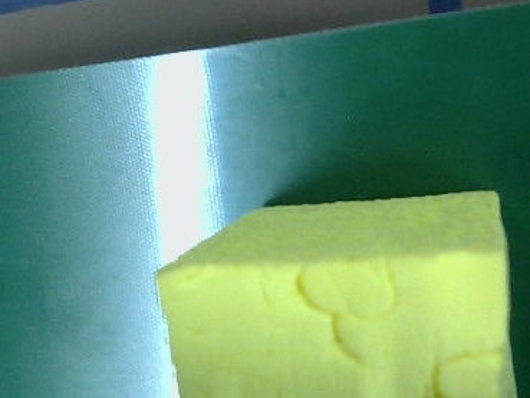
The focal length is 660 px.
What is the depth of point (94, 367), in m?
0.184
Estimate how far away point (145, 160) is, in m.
0.173
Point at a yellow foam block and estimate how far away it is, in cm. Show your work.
Pixel: (338, 331)
Opposite edges: (179, 378), (508, 357)
Size in pixels = sqrt((508 - 179)^2 + (378 - 357)^2) = 330 px
Physical size: about 5.5 cm
Distance = focal length * physical size / size in pixels = 660 * 5.5 / 330 = 11.0 cm
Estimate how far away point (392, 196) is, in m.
0.158
